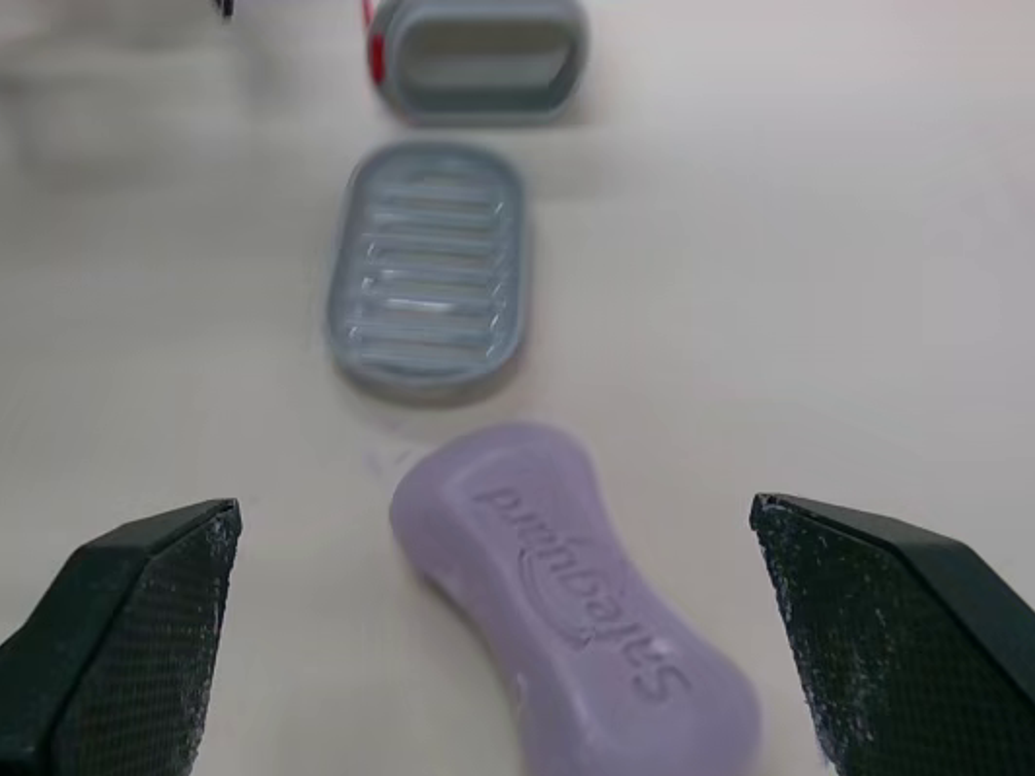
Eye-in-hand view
the grey lid @ (430, 267) real width - 5.6 centimetres
the curved grey lip @ (413, 388) grip opening - 5.9 centimetres
the grey lid @ (430, 267) depth - 22.9 centimetres
